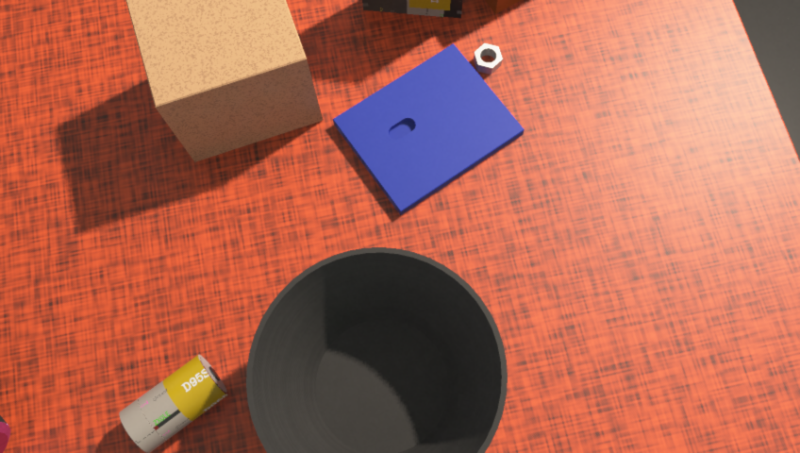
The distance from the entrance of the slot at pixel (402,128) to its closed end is 5 mm.
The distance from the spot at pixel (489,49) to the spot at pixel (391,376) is 258 mm.
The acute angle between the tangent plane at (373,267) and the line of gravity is 20 degrees.
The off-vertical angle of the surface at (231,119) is 0 degrees.
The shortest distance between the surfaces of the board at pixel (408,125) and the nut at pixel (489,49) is 4 mm.
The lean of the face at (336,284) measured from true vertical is 22 degrees.
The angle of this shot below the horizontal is 72 degrees.
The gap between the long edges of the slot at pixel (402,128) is 12 mm.
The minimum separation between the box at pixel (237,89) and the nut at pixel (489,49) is 125 mm.
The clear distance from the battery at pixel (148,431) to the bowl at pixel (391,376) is 42 mm.
